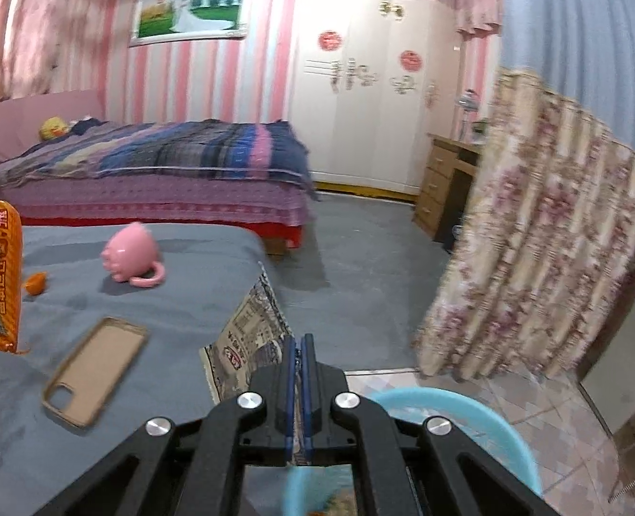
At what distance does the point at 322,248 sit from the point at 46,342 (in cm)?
147.5

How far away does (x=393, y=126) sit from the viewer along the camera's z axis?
245.3 centimetres

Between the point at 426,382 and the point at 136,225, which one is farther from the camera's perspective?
the point at 426,382

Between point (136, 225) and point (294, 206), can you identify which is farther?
point (294, 206)

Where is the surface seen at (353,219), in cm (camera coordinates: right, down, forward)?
(26.1, -27.7, 213.0)

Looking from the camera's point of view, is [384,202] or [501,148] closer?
[501,148]

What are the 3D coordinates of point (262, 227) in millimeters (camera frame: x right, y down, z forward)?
(-244, -138, 1313)

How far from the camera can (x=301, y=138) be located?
2.42 meters

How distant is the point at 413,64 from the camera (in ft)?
7.14

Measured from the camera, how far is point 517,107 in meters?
0.50

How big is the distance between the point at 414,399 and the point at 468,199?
191.8 centimetres

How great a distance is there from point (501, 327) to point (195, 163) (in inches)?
51.33

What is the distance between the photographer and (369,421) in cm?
6.8

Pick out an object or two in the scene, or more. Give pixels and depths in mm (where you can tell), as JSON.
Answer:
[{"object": "bed", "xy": [7, 383]}, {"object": "basket", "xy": [463, 411], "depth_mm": 266}, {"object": "pink cup", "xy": [132, 255], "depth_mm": 357}, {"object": "phone case", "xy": [96, 378], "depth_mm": 222}]

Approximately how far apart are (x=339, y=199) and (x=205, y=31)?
2281 millimetres

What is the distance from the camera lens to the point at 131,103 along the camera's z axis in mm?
2474

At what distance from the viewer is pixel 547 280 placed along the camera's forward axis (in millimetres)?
686

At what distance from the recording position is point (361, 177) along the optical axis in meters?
2.66
